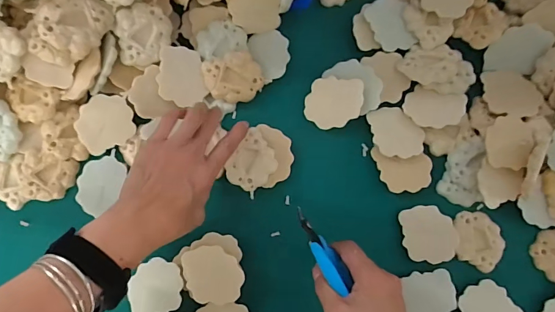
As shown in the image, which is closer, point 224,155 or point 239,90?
point 224,155

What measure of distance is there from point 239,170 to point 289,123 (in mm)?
80

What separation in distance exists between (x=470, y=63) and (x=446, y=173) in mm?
128

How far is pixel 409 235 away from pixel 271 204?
0.513 ft

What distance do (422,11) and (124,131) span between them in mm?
357

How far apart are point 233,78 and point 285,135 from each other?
8.7 centimetres

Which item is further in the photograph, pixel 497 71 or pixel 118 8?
pixel 497 71

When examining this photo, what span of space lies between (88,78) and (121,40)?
53 mm

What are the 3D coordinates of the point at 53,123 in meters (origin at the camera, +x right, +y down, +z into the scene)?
(-0.242, -0.035, 0.409)

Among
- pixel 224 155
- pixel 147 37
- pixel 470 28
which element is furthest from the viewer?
pixel 470 28

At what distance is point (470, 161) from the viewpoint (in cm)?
43.4

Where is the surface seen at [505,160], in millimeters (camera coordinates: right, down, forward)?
(233, 5, 409)

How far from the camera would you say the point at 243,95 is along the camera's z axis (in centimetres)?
43.6

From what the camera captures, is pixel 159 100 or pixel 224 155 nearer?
pixel 224 155

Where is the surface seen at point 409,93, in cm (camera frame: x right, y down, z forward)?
(15.0, -7.1, 45.3)

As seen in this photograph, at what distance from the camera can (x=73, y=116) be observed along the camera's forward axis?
0.415 metres

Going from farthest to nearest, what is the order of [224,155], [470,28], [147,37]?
[470,28], [147,37], [224,155]

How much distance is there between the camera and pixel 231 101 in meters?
0.437

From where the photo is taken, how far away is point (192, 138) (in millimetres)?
349

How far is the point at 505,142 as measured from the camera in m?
0.412

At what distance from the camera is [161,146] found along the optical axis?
0.341 m

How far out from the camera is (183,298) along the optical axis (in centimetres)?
40.3

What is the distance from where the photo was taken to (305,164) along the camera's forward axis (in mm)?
445
